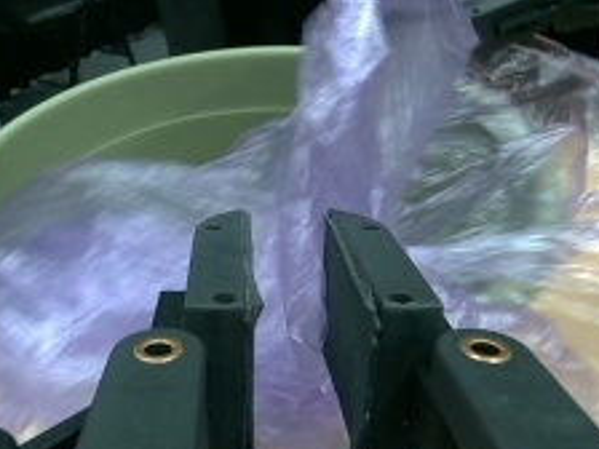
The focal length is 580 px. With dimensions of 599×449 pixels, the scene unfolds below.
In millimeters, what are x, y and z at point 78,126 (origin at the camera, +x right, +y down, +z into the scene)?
(-104, -46, 267)

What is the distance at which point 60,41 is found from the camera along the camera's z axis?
7.308 feet

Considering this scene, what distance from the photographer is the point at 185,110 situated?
0.981 ft

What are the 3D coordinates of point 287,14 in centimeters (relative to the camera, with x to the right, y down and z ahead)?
(-3.4, -52.4, 148.2)

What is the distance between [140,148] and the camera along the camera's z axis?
0.961 feet

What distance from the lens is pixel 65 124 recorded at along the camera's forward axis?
0.26 metres

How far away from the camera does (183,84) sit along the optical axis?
29.3cm

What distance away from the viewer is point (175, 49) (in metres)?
1.60

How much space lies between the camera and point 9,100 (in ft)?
7.20

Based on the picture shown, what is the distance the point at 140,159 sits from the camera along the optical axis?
11.61 inches

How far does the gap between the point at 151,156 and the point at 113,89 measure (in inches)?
1.54

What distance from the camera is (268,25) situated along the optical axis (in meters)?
1.54

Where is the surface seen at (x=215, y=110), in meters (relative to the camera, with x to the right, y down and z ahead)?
(-0.045, -0.059, 0.305)
